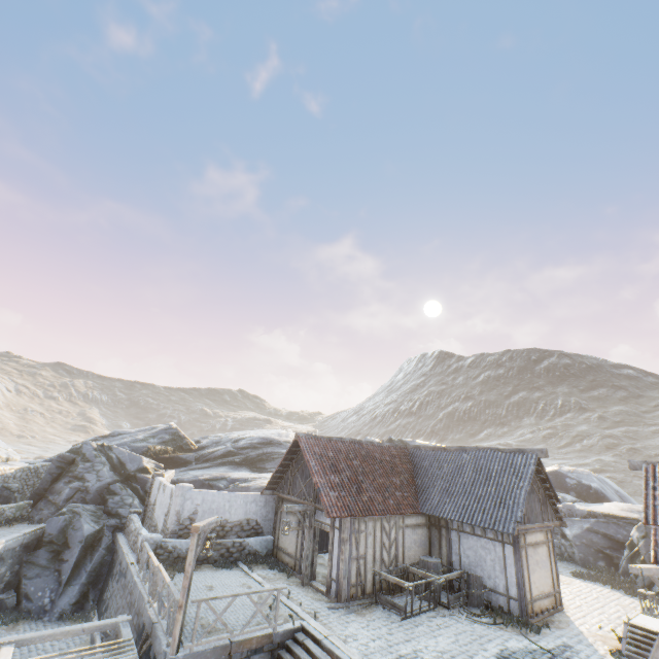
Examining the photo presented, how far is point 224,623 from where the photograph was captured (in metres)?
9.40

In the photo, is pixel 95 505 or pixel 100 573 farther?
pixel 95 505

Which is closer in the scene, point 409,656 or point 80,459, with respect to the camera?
point 409,656

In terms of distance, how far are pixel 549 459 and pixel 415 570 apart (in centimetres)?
5885

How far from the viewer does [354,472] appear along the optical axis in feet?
51.3

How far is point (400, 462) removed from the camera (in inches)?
718

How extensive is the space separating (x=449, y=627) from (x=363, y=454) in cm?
736

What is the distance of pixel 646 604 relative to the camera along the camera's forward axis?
9023mm

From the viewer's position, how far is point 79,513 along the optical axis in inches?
747

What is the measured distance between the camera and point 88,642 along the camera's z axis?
568 inches

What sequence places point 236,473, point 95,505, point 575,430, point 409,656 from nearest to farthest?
point 409,656 → point 95,505 → point 236,473 → point 575,430

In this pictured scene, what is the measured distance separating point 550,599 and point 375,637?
316 inches

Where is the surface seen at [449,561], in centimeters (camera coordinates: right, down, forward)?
(534, 1034, 1468)

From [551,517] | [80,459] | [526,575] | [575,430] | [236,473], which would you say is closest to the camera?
[526,575]

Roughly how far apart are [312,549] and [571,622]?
10.1m

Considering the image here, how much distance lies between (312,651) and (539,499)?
36.2 ft

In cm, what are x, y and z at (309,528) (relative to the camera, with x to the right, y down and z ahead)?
(-88, 873, 1444)

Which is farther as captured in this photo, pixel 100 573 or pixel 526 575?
pixel 100 573

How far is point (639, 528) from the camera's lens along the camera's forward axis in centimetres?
1747

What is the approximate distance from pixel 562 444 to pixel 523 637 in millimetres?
68637

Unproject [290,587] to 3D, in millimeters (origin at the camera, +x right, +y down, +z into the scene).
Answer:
(-1579, 10550, 13477)

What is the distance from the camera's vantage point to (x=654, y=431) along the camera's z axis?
63625 mm

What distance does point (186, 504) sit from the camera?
52.4 feet
